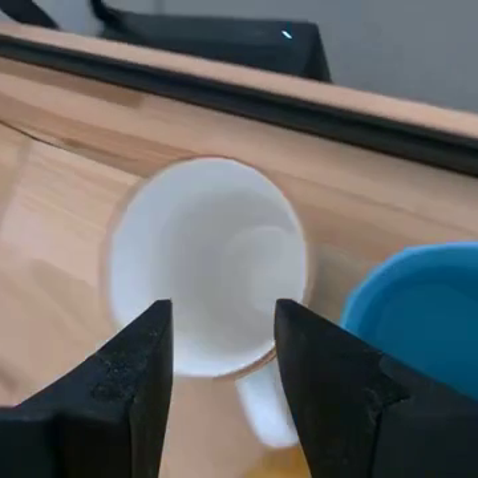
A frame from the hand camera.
Question: I need to know whether the blue mug at x=470, y=319 is less than 3 inches from the hand's fingertips. Yes or no?
Answer: no

Question: I need to know whether the grey-white mug at x=205, y=252 is less than 2 inches from the hand's fingertips. Yes or no?
Answer: no

